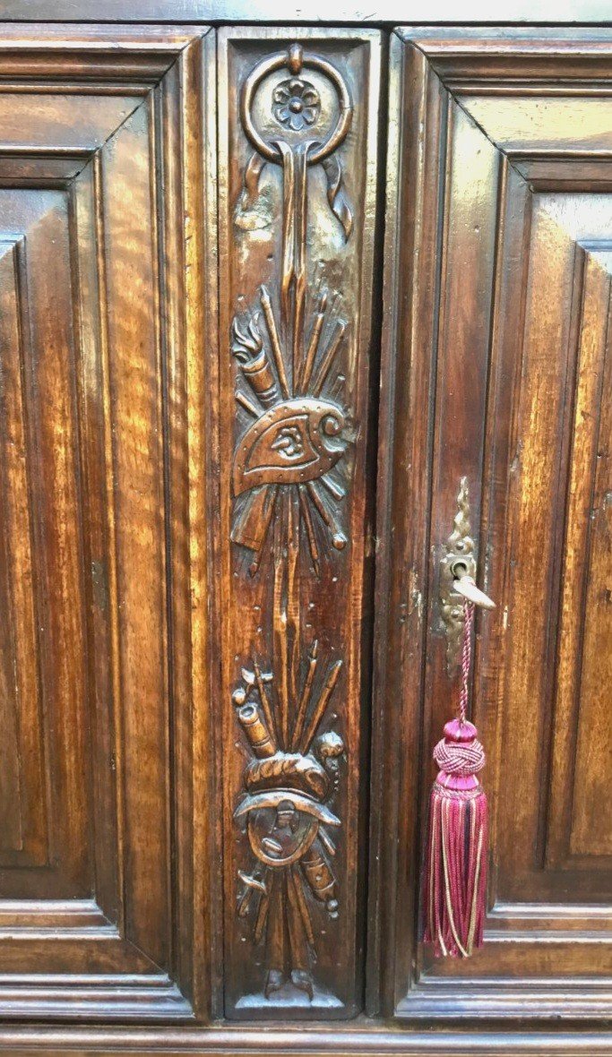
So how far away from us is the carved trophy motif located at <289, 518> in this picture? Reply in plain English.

Estimated at 0.677m.

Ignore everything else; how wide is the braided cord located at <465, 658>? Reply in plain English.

Around 0.005m across.

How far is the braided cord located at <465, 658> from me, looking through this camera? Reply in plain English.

The camera is 0.682m from the braided cord located at <465, 658>.

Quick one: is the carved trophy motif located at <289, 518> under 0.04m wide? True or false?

false

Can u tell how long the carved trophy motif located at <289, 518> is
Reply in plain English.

0.533m.

